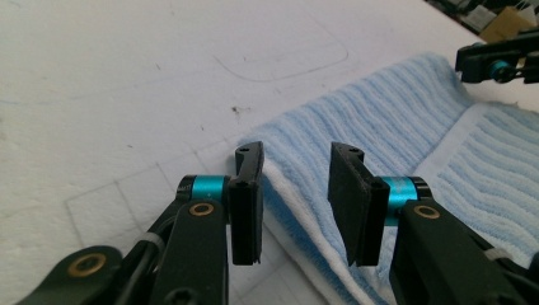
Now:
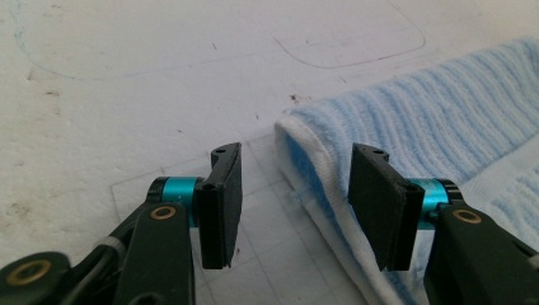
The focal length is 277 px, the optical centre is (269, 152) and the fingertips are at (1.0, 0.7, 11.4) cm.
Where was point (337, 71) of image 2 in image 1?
[273, 84]
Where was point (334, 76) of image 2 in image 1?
[270, 88]
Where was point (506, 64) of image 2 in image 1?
[417, 77]
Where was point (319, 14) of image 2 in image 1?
[254, 34]
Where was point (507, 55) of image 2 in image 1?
[417, 69]
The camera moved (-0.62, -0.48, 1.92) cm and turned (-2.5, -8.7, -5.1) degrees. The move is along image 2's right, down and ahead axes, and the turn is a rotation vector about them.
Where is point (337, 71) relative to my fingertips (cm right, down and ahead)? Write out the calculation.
Match in image 1: (273, 84)
Lens distortion: small, but the shift is too small to rely on once the turn is undone
Depth ≈ 18.0 cm
Right of the camera = (x − centre x) × depth ÷ focal length = (337 − 269) × 18.0 ÷ 277 = 4.4 cm
Down from the camera = (y − centre y) × depth ÷ focal length = (71 − 152) × 18.0 ÷ 277 = -5.3 cm
Offset = (right, down, depth) − fingertips = (4.4, -5.3, 18.0) − (1.0, 0.7, 11.4) = (3.4, -6.0, 6.6) cm
Is that point where the fingertips would close? no
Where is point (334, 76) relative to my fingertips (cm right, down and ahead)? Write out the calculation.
Match in image 1: (270, 88)
Lens distortion: small, but the shift is too small to rely on once the turn is undone
Depth ≈ 17.7 cm
Right of the camera = (x − centre x) × depth ÷ focal length = (334 − 269) × 17.7 ÷ 277 = 4.2 cm
Down from the camera = (y − centre y) × depth ÷ focal length = (76 − 152) × 17.7 ÷ 277 = -4.9 cm
Offset = (right, down, depth) − fingertips = (4.2, -4.9, 17.7) − (1.0, 0.7, 11.4) = (3.2, -5.6, 6.3) cm
Is that point where the fingertips would close? no
